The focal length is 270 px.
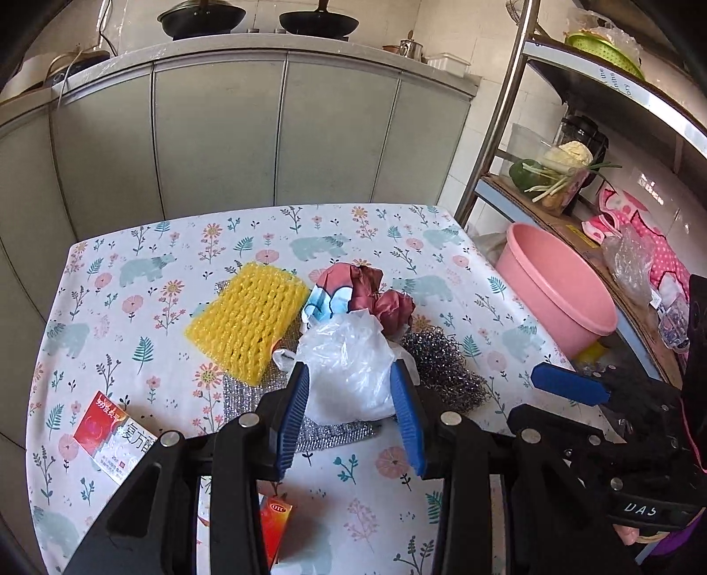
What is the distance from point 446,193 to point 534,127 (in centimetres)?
55.0

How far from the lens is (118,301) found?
17.8 cm

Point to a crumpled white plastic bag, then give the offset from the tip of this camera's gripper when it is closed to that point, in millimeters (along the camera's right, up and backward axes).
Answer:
(349, 367), offset (-1, 3, 3)

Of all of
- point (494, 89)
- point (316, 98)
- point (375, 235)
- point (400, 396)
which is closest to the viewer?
point (400, 396)

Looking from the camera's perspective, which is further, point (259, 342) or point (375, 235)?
point (375, 235)

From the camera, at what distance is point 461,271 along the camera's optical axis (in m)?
0.298

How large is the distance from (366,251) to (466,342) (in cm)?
13.9

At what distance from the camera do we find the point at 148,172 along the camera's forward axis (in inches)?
23.31

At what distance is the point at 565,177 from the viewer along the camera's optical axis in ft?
1.321

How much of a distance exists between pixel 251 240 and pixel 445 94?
1028mm

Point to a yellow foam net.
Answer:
[248,319]

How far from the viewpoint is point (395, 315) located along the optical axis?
175 millimetres

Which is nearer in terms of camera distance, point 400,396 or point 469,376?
point 400,396

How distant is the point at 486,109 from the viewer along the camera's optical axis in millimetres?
807

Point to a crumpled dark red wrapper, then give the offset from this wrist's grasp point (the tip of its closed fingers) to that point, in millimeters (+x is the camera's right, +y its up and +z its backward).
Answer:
(380,297), offset (19, 37, -43)

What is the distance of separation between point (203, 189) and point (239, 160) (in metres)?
0.151

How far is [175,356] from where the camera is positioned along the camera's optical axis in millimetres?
163

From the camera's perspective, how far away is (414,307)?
7.66 inches

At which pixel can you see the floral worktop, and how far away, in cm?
[177, 248], 23.5 cm

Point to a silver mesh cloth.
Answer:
(248, 398)

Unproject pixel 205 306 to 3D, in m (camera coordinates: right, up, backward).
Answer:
(-0.118, -0.005, -0.198)

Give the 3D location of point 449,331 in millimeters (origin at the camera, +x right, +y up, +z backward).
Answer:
(87, -27, -232)

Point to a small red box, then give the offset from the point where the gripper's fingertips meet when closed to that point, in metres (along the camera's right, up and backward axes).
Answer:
(274, 522), offset (-0.035, -0.067, 0.040)
